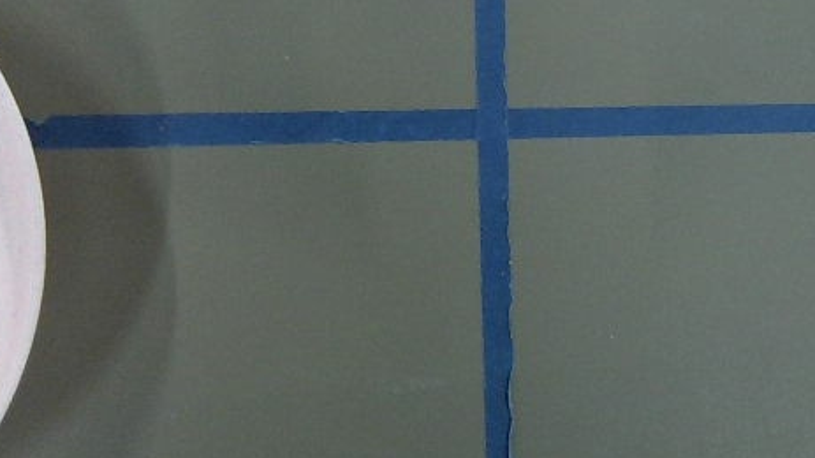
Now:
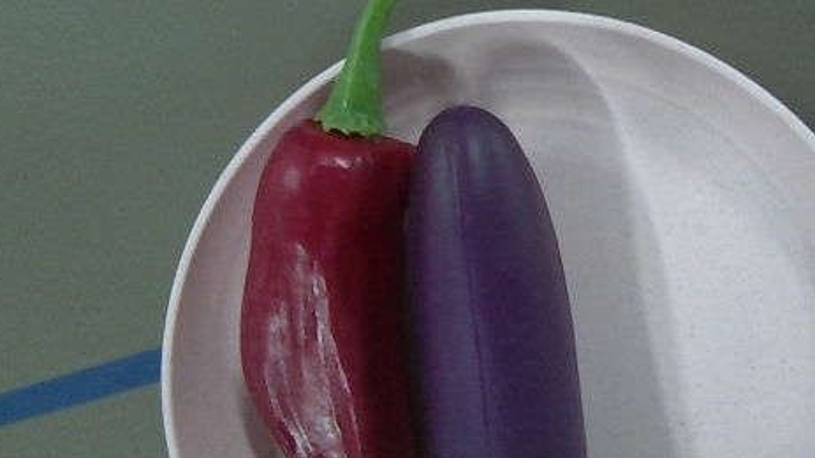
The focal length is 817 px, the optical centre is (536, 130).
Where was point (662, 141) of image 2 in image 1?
out of view
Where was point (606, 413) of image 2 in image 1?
out of view
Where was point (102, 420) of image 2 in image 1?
out of view
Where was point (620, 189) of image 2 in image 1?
out of view
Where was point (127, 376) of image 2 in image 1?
out of view
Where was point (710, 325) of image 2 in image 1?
out of view
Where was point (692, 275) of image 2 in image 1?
out of view
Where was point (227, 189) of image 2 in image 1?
out of view
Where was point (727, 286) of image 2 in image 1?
out of view
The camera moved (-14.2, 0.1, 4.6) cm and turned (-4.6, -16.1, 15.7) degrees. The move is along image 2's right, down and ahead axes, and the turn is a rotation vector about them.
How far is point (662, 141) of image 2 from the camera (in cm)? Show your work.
Same point in image 1: out of view, so can't triangulate
Depth ≈ 22.1 cm
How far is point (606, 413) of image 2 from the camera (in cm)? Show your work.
Same point in image 1: out of view, so can't triangulate
Depth ≈ 22.8 cm
